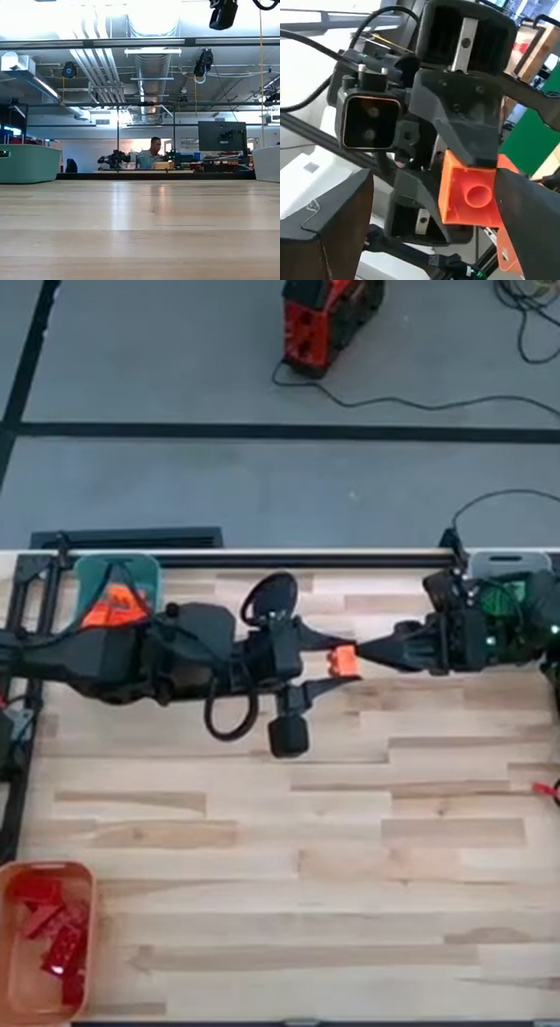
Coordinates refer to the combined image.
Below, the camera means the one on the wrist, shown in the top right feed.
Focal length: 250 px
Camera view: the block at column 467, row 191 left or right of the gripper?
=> Right
